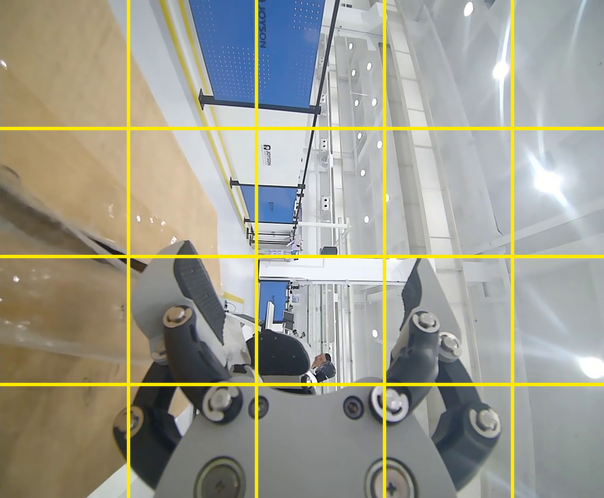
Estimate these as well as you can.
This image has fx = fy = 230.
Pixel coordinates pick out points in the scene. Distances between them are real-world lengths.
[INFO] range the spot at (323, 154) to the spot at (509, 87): 6.22 meters
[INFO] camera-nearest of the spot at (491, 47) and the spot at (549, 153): the spot at (549, 153)
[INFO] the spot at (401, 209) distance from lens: 8.25 meters
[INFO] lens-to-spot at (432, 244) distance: 6.84 meters
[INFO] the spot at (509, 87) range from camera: 4.45 meters
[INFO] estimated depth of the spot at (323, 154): 9.42 meters
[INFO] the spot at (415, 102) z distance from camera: 8.14 meters
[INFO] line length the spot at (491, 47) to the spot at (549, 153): 3.24 meters
